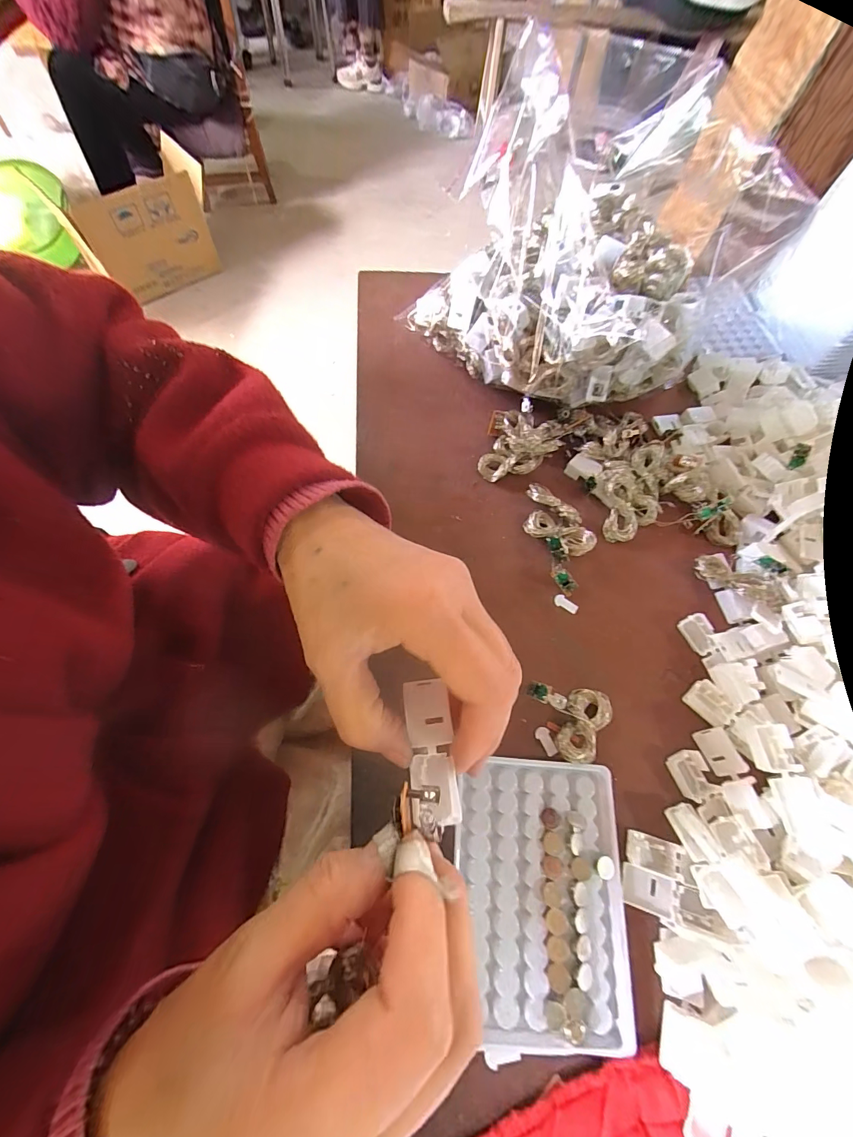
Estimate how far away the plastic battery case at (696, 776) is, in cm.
25.2
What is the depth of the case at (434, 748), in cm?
16.9
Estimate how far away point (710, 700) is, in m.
0.26
